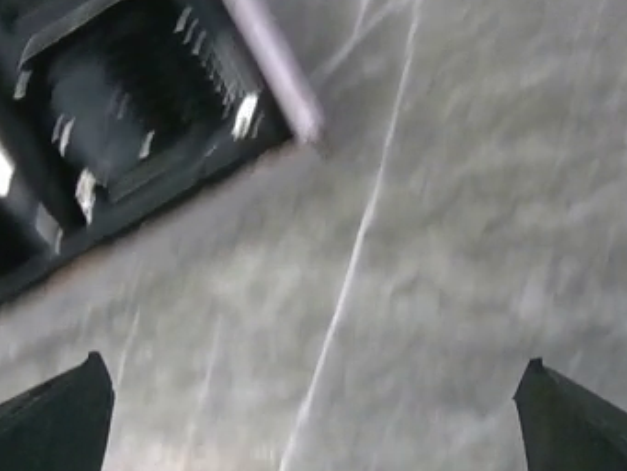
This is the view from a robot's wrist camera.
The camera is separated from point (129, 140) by 23.4 centimetres.
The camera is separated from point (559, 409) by 11.8 centimetres.
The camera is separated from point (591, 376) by 26.9 centimetres.
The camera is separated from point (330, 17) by 27.8 centimetres.
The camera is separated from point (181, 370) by 28.5 centimetres.
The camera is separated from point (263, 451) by 28.2 centimetres.
